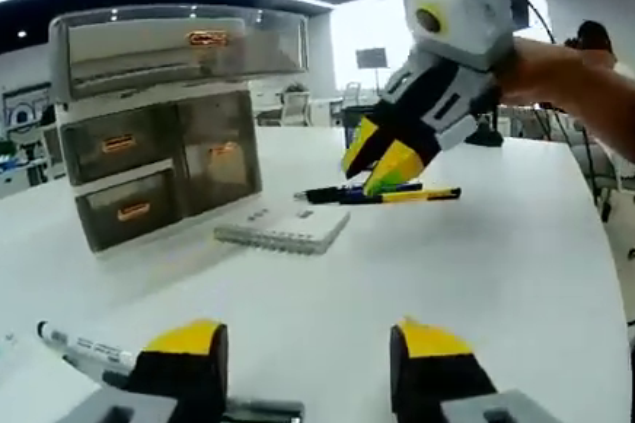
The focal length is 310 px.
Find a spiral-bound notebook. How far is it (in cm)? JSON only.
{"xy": [308, 229], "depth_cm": 26.5}
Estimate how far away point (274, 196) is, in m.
0.40
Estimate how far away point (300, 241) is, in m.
0.25
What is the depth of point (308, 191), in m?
0.37
